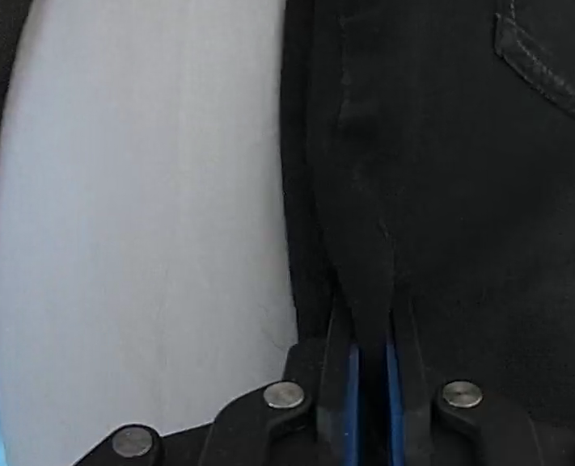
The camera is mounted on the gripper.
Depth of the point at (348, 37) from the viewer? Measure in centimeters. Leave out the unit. 12.0
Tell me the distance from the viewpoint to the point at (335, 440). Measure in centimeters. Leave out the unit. 7.1
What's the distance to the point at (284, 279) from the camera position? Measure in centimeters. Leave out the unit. 13.2
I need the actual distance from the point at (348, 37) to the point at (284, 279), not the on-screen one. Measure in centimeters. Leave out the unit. 6.5
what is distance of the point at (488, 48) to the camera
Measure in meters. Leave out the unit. 0.123
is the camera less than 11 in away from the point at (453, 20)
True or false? True
